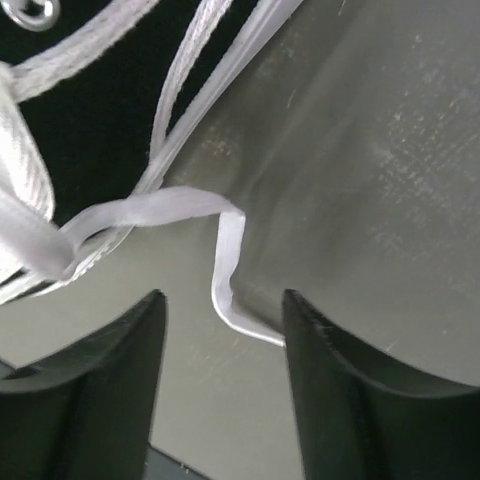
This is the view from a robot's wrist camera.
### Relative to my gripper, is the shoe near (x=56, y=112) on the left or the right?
Easy: left.

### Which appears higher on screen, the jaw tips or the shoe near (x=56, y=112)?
The shoe near (x=56, y=112) is higher in the picture.

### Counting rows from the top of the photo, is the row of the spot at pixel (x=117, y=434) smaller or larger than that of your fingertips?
The row number is larger for the spot at pixel (x=117, y=434).

